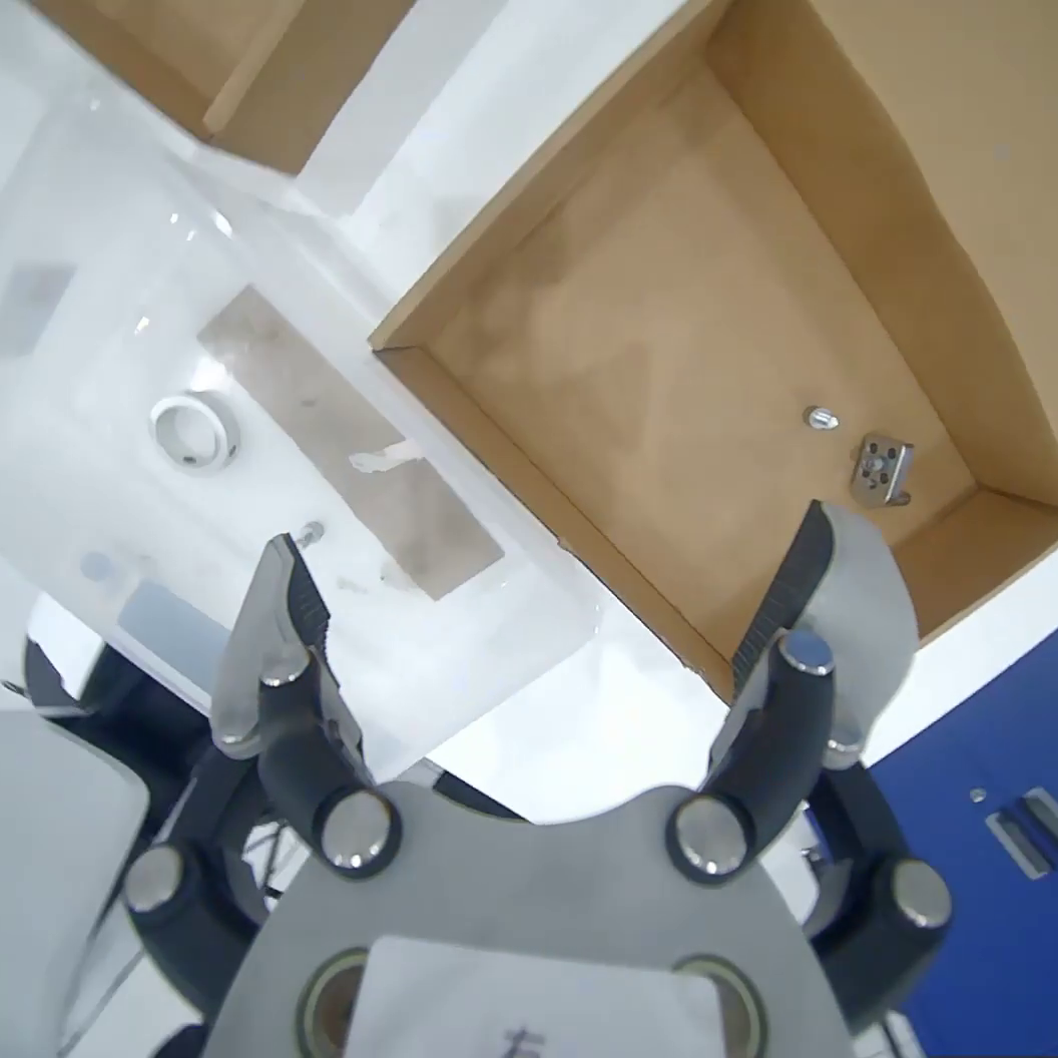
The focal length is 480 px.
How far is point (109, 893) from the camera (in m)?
0.31
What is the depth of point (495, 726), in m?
0.38
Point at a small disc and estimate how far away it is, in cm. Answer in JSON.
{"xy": [94, 567], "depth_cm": 23.9}
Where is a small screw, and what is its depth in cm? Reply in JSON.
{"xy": [310, 530], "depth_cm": 30.9}
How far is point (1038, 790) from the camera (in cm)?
70.6
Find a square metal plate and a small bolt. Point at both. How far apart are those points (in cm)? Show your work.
Square metal plate: at (884, 470), depth ≈ 27.9 cm
Small bolt: at (824, 419), depth ≈ 28.1 cm
Offset across the image ≈ 4.5 cm
Depth offset = 28.1 − 27.9 = 0.2 cm
Straight-line distance = √(offset across the image² + depth offset²) = √(4.5² + 0.2²) = 4.5 cm
